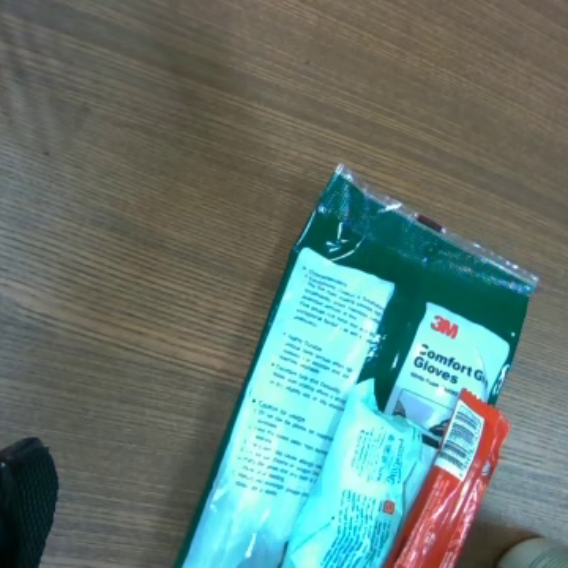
Question: Say whether the arm needs to shift left or right to align with the red tube pack. Tell me briefly.
Answer: My answer: right.

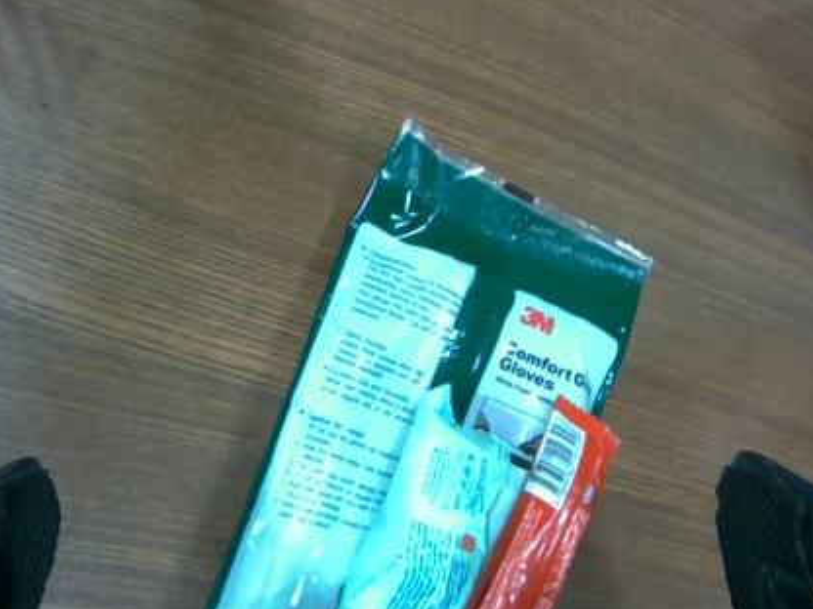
Question: Say whether the arm needs to shift left or right to align with the packet @ (518, 586). Tell me briefly.
Answer: My answer: right.

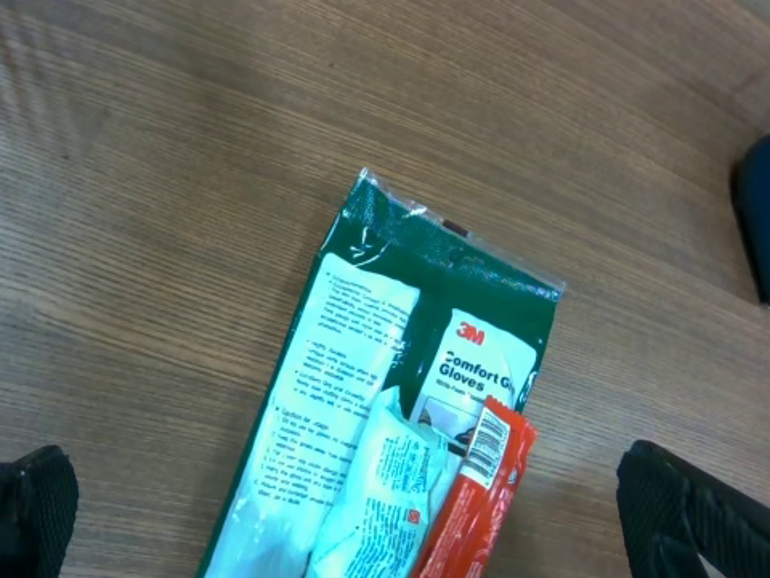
Question: Say whether the arm needs to shift left or right to align with the packet @ (422, 318). Tell me briefly.
Answer: My answer: right.

